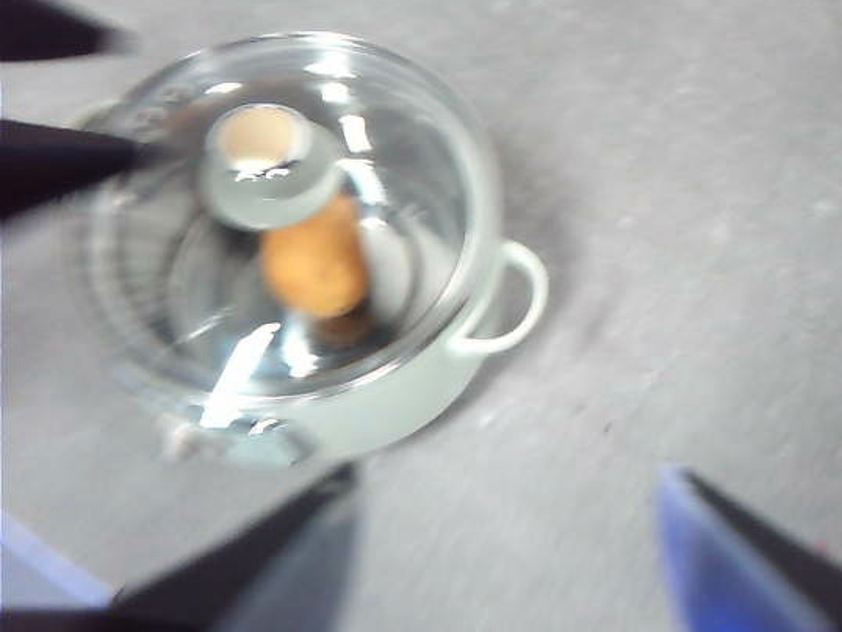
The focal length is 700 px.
Query: How far across, left or right, is the lid from the jaws?
Result: Probably 121 millimetres left.
Query: Moving forward 700 millimetres along where it's aimed, does the hand stay short of the lid?
Result: no
Query: Relative to the TCP, is the orange-brown potato at pixel <315, 269> off to the right?
Result: no
Query: What's the approach-axis offset to the orange-brown potato at pixel <315, 269> from the fingertips?
Result: It's 296 millimetres.
